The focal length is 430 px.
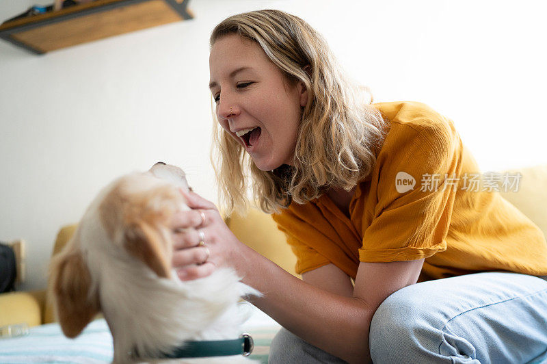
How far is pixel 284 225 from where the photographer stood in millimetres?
1289

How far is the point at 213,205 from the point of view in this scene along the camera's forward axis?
0.78m

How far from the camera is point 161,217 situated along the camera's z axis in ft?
1.99

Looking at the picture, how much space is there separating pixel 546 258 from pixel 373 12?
5.28 feet

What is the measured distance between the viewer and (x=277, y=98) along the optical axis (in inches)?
40.2

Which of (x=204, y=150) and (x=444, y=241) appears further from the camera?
(x=204, y=150)

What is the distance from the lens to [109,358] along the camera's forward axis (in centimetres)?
119

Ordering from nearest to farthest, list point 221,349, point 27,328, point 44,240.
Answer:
point 221,349 < point 27,328 < point 44,240

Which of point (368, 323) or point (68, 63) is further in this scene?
point (68, 63)

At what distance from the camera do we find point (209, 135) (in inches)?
98.3

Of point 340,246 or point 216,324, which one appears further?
point 340,246

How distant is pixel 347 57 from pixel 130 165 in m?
1.41

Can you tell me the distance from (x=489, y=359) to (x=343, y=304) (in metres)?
0.31

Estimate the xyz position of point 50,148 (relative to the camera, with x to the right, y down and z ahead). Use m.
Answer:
(-1.41, -0.21, 2.74)

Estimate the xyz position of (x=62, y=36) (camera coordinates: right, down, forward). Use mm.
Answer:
(-1267, -873, 2607)

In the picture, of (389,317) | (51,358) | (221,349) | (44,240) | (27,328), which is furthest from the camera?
(44,240)

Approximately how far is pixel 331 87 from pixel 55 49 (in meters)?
2.37

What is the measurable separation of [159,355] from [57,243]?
205 cm

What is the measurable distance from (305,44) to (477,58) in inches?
58.5

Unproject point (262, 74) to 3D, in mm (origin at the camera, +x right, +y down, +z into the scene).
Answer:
(-26, -251, 1011)

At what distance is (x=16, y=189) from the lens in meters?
2.77

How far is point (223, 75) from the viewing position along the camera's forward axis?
101 centimetres

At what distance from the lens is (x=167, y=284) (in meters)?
0.61
